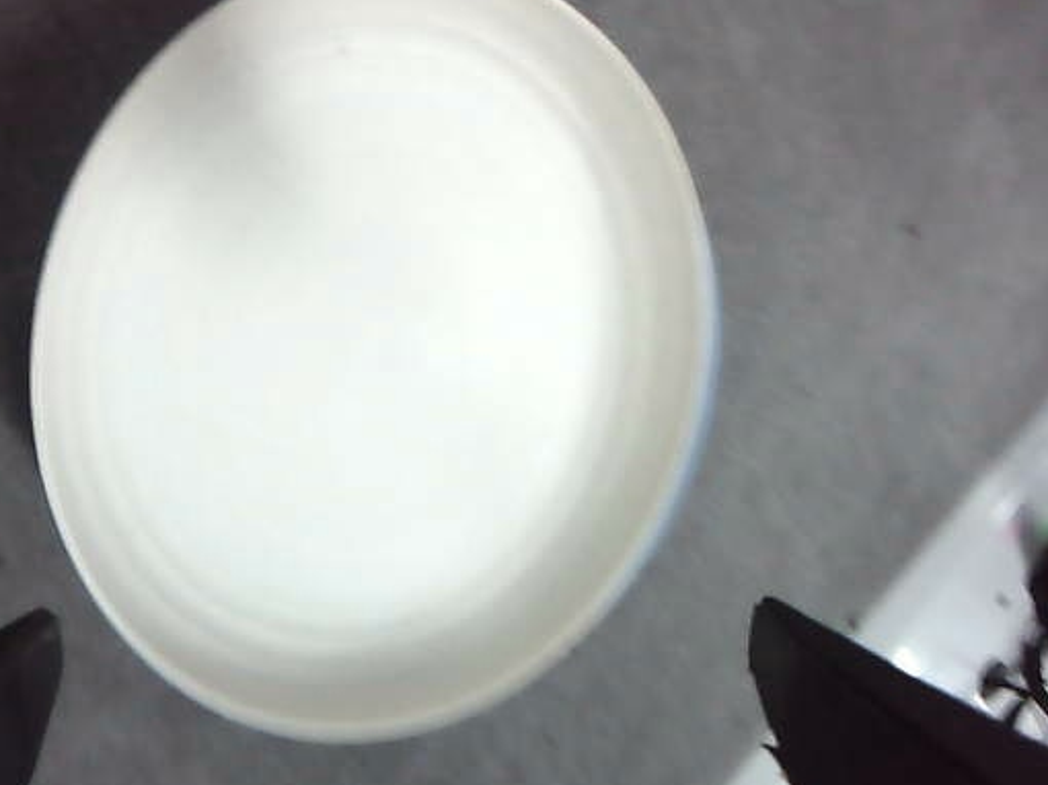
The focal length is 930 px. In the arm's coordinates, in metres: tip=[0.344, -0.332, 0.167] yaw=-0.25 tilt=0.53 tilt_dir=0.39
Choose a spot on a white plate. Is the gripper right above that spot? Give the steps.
White plate: pixel (364, 323)
Where the gripper would land: (191, 490)
Offset right in the picture ≈ 0.049 m
Offset up in the picture ≈ 0.046 m
Picture right, in the arm's axes = (cos(yaw), sin(yaw)) = (cos(-0.25), sin(-0.25)) = (0.969, -0.247)
Picture up, in the arm's axes = (-sin(yaw), cos(yaw)) = (0.247, 0.969)
Move = offset right × picture right + offset up × picture up = 0.049 × (0.969, -0.247) + 0.046 × (0.247, 0.969) = (0.059, 0.032) m
New position = tip + move = (0.344, -0.332) + (0.059, 0.032) = (0.403, -0.300) m
Distance to move = √(0.059² + 0.032²) = 0.067 m
Lined up (within 0.02 m)? 0.067 ≥ 0.02, so no
